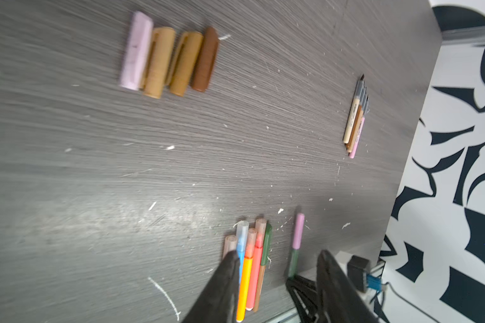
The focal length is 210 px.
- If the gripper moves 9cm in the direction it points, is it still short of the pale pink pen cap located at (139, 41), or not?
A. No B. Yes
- B
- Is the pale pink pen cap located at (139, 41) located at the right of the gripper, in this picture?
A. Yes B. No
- B
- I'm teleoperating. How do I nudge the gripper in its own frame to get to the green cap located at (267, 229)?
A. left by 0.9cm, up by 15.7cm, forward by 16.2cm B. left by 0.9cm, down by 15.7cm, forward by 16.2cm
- B
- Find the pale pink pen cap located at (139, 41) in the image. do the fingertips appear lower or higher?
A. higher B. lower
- B
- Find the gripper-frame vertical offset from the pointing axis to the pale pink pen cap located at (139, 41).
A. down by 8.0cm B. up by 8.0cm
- B
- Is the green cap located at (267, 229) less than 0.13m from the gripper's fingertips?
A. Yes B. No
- B
